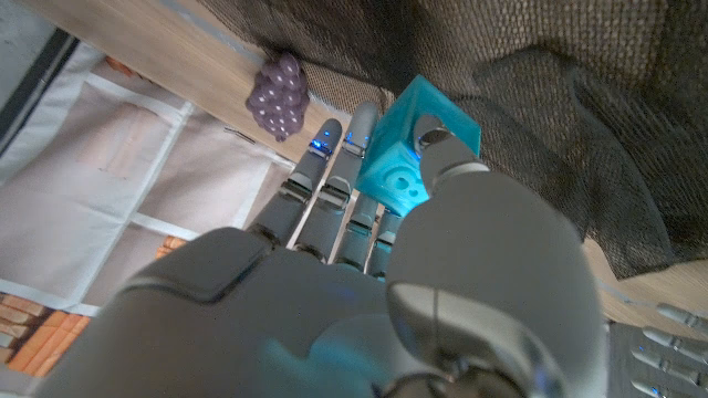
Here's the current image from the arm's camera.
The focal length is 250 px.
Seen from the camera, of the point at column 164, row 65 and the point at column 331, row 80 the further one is the point at column 164, row 65.
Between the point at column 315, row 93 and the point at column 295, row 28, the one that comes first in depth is the point at column 295, row 28.
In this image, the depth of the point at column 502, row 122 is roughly 22.7 cm.
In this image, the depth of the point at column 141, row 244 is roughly 45.6 cm.
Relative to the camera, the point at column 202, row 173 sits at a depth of 50.2 cm.
